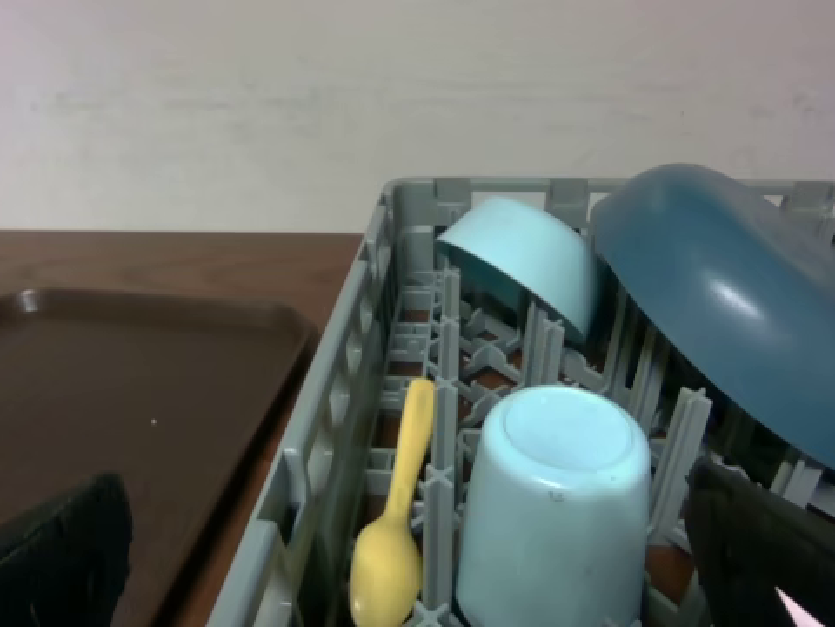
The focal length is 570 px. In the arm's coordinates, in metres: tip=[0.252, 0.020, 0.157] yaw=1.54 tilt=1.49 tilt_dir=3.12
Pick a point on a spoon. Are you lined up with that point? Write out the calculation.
Spoon: at (385, 582)
Where the gripper would land if it went straight down: below the image
Offset right in the image ≈ -0.013 m
Offset up in the image ≈ 0.086 m
Image right, in the arm's axes = (cos(yaw), sin(yaw)) = (cos(1.54), sin(1.54)) = (0.031, 1.000)
Image up, in the arm's axes = (-sin(yaw), cos(yaw)) = (-1.000, 0.031)
Move = offset right · image right + offset up · image up = -0.013 · (0.031, 1.000) + 0.086 · (-1.000, 0.031) = (-0.086, -0.010) m
New position = tip + move = (0.252, 0.020) + (-0.086, -0.010) = (0.166, 0.010) m
Distance to move = √((-0.086)² + (-0.010)²) = 0.087 m
Lined up (within 0.02 m)? 0.087 ≥ 0.02, so no
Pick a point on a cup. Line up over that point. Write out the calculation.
Cup: at (550, 572)
Where the gripper would land if it went straight down: below the image
Offset right in the image ≈ 0.046 m
Offset up in the image ≈ 0.056 m
Image right, in the arm's axes = (cos(yaw), sin(yaw)) = (cos(1.54), sin(1.54)) = (0.031, 1.000)
Image up, in the arm's axes = (-sin(yaw), cos(yaw)) = (-1.000, 0.031)
Move = offset right · image right + offset up · image up = 0.046 · (0.031, 1.000) + 0.056 · (-1.000, 0.031) = (-0.055, 0.048) m
New position = tip + move = (0.252, 0.020) + (-0.055, 0.048) = (0.197, 0.068) m
Distance to move = √((-0.055)² + 0.048²) = 0.073 m
Lined up before the move (within 0.02 m)? 0.073 ≥ 0.02, so no
